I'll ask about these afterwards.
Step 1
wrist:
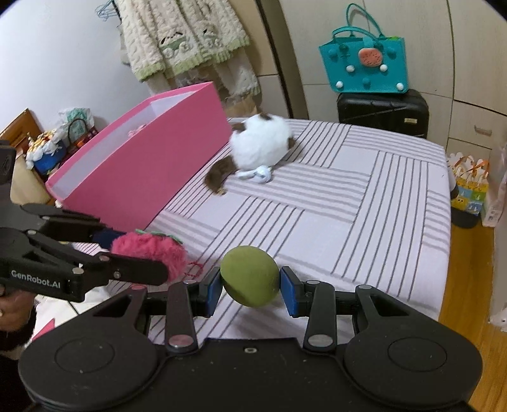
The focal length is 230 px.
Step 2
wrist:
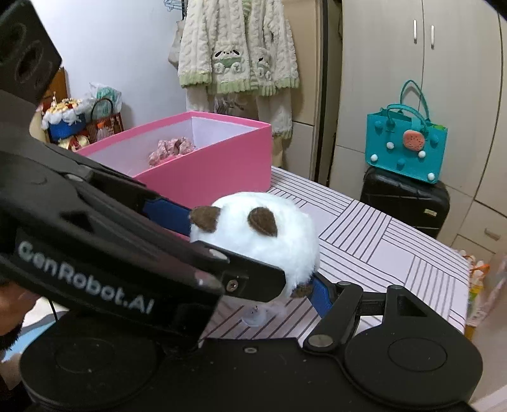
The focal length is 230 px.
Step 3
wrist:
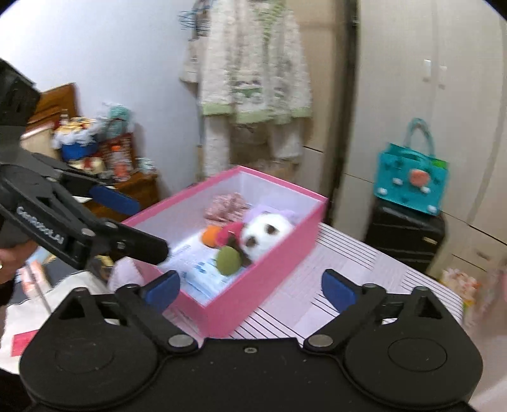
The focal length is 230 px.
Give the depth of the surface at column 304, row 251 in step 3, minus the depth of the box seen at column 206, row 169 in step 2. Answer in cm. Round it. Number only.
14
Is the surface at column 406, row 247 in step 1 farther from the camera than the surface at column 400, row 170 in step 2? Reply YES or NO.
NO
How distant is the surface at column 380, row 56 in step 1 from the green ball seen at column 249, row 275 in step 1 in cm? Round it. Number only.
80
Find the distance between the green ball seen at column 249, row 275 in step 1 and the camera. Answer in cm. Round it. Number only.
13
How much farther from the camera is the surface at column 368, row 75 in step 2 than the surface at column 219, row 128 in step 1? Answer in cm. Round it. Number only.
36
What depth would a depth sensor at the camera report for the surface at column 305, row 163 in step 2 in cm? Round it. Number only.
129
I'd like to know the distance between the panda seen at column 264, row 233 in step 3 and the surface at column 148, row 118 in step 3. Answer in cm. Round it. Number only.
127
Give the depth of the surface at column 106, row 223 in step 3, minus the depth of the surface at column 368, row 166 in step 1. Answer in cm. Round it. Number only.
-14
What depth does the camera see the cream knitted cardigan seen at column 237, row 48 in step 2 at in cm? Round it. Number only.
77
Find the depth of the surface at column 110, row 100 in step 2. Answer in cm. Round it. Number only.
98
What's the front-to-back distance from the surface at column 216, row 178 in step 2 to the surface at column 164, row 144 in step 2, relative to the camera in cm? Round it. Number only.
11
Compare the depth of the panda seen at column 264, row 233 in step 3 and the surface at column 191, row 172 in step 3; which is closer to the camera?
panda seen at column 264, row 233 in step 3
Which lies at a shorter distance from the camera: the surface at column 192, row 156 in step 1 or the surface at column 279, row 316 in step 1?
surface at column 279, row 316 in step 1
